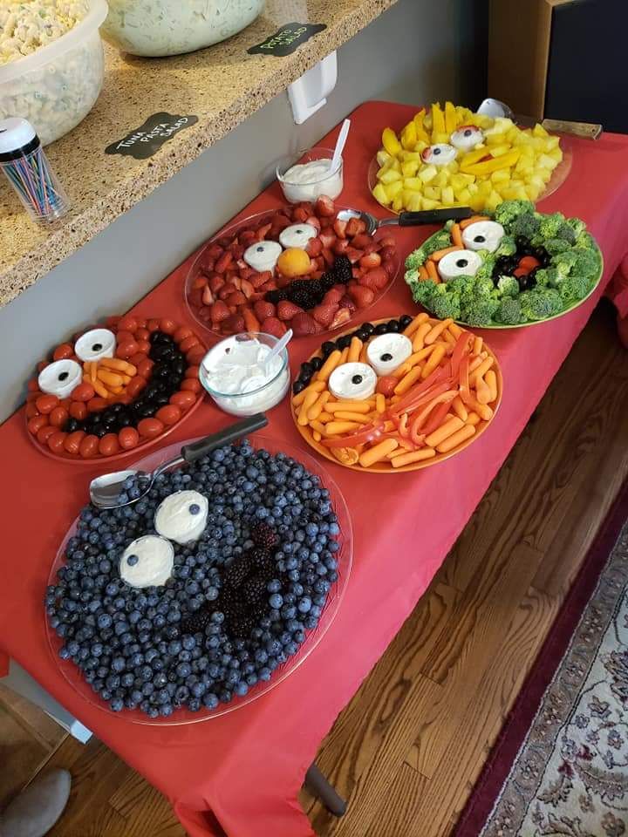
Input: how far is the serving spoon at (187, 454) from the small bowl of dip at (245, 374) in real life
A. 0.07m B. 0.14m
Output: B
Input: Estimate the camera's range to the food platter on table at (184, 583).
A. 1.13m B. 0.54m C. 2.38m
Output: A
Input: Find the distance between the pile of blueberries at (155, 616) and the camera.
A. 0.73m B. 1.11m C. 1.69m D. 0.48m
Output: B
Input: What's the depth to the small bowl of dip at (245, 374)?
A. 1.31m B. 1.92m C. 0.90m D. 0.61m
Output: A
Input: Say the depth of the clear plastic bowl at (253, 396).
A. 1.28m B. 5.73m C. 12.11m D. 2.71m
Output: A
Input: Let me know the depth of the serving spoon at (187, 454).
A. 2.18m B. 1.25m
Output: B
